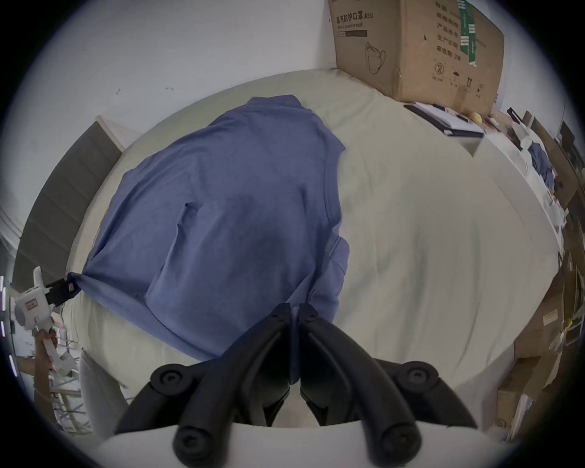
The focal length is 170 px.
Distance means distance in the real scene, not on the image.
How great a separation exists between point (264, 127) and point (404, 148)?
0.257 m

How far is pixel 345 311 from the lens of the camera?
0.460ft

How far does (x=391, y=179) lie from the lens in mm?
199

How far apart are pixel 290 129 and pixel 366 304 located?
0.968ft

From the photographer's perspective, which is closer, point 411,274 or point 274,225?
point 411,274

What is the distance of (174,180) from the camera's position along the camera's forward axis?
277 millimetres

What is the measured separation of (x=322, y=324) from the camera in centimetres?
7.9

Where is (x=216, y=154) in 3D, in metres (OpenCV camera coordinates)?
(-0.143, -0.150, 0.286)

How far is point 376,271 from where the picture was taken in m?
0.152

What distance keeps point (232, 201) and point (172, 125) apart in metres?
0.686

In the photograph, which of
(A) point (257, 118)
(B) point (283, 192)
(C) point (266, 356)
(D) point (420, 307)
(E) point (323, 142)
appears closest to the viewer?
(C) point (266, 356)

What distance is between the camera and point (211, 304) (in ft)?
0.545

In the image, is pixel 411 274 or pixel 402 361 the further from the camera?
pixel 411 274

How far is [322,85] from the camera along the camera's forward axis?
428mm

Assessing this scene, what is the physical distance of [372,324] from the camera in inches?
5.12

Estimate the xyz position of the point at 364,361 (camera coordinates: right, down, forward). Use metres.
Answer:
(0.028, 0.048, 0.051)

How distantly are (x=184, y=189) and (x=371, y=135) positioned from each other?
0.342 m

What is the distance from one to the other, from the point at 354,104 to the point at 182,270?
1.548 ft

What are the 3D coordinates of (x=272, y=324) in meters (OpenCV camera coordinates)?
(-0.010, 0.045, 0.079)

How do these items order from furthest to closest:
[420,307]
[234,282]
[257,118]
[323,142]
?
[257,118], [323,142], [234,282], [420,307]

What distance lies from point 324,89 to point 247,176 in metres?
0.418

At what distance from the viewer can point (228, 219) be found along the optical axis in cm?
21.4
